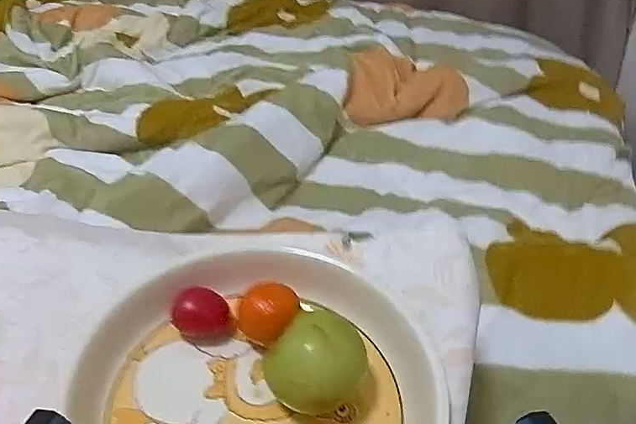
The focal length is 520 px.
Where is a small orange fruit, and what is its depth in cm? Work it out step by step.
Pixel: (267, 309)
Edge pixels: (244, 336), (286, 285)
Apparent span = sqrt((286 - 244)^2 + (336 - 285)^2) = 66 px
True span: about 3.6 cm
Distance = focal length * true span / apparent span = 520 * 3.6 / 66 = 28.4 cm
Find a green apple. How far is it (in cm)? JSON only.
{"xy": [318, 359], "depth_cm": 24.0}
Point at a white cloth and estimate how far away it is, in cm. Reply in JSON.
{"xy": [51, 278], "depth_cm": 34.8}
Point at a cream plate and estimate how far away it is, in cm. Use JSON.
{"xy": [421, 371], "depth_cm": 25.8}
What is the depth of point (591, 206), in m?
0.616
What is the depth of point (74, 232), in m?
0.385
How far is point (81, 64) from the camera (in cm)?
90.6
